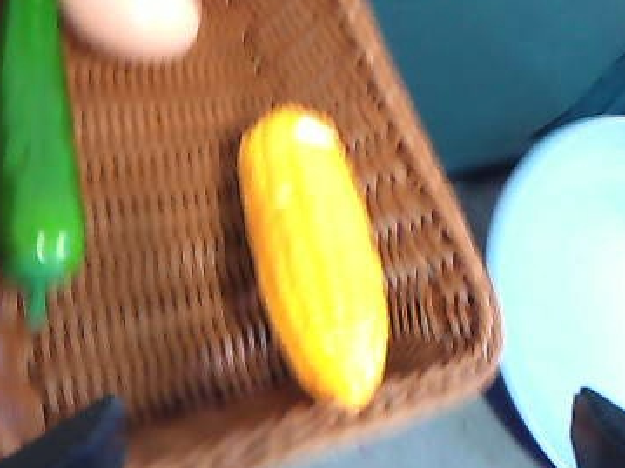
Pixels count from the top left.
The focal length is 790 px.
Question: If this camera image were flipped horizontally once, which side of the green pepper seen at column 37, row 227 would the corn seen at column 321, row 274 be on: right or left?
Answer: left

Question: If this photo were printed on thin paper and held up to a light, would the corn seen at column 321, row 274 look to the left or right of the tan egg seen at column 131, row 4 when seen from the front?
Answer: right

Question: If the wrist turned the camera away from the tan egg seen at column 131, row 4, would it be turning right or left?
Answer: right

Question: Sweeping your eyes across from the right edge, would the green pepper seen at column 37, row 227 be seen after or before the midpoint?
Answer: after

